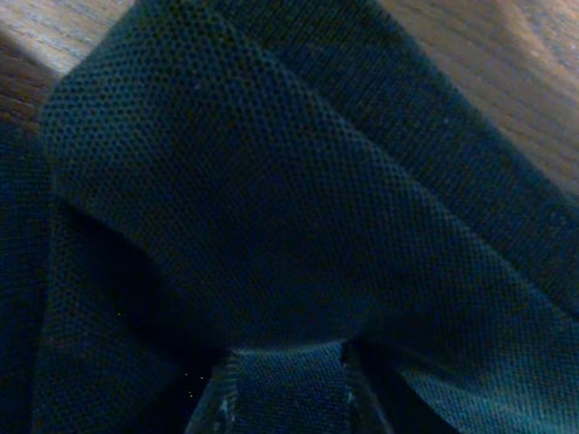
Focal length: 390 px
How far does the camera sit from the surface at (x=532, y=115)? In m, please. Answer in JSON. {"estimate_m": 0.102}
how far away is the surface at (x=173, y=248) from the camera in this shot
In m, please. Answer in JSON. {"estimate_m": 0.081}
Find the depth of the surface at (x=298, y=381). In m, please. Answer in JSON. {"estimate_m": 0.094}
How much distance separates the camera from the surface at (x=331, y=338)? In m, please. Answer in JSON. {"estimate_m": 0.093}
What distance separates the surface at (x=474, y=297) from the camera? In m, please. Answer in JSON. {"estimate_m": 0.093}
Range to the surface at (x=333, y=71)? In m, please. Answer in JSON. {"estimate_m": 0.081}
